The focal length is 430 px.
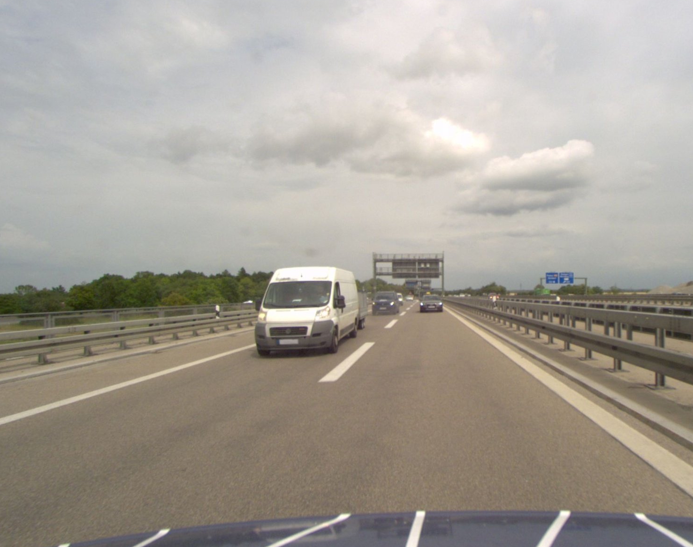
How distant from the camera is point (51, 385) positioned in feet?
32.2

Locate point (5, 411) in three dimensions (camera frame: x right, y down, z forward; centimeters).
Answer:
(-518, 219, 764)

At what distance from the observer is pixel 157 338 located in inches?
587

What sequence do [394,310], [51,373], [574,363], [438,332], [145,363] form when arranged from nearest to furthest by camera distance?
[574,363] → [51,373] → [145,363] → [438,332] → [394,310]

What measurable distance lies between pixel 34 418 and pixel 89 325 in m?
7.68

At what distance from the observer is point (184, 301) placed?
74.8 m

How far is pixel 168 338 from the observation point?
17587mm

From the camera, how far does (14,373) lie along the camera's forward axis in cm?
1092

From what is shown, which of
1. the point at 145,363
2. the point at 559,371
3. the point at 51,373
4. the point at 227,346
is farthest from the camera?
the point at 227,346

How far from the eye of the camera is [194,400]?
24.6 ft

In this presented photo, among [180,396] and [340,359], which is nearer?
[180,396]

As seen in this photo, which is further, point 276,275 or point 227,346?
point 227,346

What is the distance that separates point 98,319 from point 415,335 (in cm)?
1032

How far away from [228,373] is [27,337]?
459cm

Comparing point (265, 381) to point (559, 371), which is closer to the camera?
point (559, 371)

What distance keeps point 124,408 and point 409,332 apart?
38.9 ft

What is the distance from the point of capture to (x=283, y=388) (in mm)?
7973

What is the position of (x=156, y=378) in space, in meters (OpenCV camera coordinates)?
(-3.94, 2.28, 9.98)

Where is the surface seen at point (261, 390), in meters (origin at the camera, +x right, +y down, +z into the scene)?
(-1.42, 2.10, 7.93)

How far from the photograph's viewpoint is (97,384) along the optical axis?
9642mm

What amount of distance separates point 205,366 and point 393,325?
40.9 ft

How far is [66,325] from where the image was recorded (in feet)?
43.9

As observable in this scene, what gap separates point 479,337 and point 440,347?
2871mm
